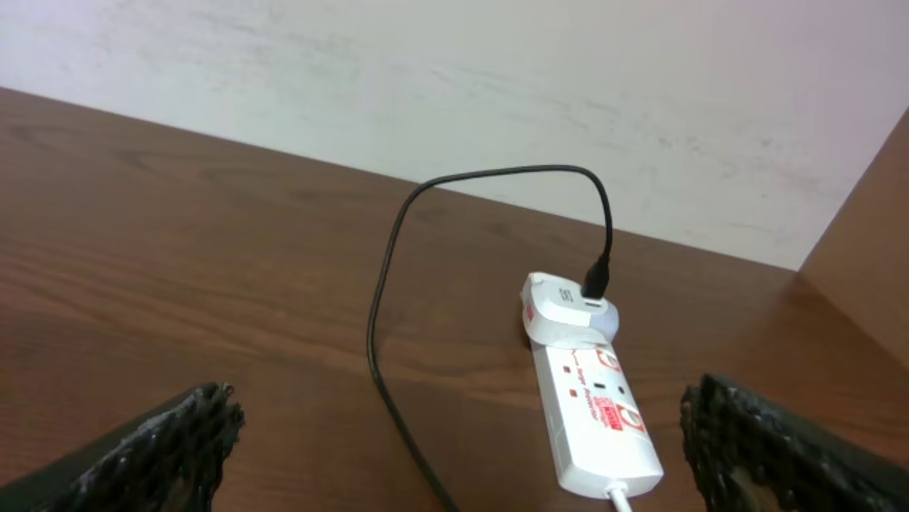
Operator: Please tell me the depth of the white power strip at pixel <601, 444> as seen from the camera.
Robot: About 11.2 in
